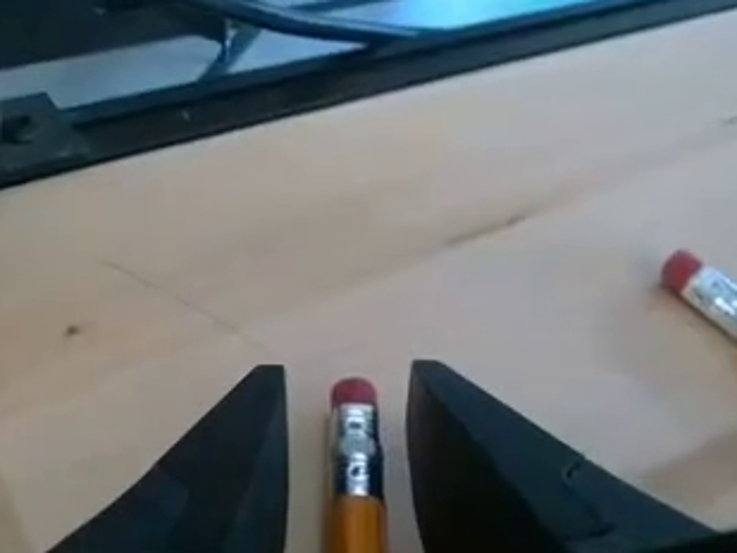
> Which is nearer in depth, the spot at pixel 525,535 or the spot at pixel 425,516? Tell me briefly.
Looks like the spot at pixel 525,535.
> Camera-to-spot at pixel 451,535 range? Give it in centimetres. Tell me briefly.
Roughly 8.5 cm.
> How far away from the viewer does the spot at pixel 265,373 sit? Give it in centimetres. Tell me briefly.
Roughly 10.1 cm from the viewpoint.
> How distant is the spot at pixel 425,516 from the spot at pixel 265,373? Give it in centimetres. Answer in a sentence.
It's about 2.6 cm.
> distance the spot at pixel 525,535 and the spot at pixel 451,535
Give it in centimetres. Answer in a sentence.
It comes to 2.0 cm.
